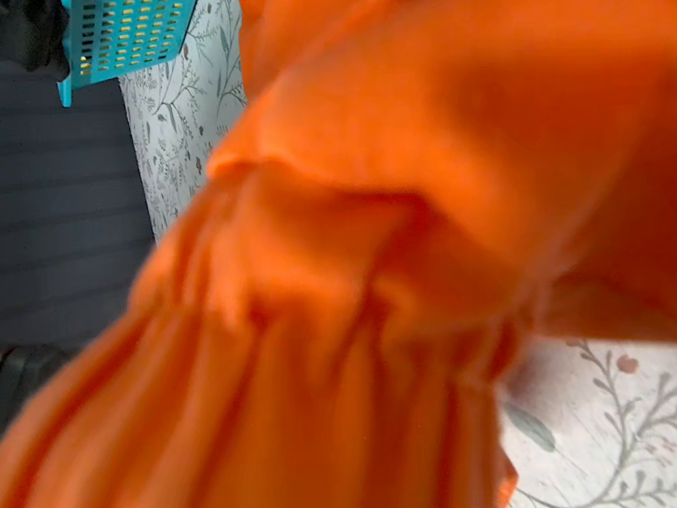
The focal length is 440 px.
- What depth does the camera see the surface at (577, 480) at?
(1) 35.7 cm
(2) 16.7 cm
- 2
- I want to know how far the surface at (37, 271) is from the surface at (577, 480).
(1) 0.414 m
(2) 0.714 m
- 2
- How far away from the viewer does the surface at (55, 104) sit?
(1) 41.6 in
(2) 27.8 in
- 2
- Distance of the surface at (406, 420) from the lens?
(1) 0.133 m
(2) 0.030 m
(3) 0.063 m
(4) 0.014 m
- 3
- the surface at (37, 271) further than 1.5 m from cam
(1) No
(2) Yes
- 1
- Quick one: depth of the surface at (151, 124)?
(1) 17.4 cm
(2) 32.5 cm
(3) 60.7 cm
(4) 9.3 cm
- 3
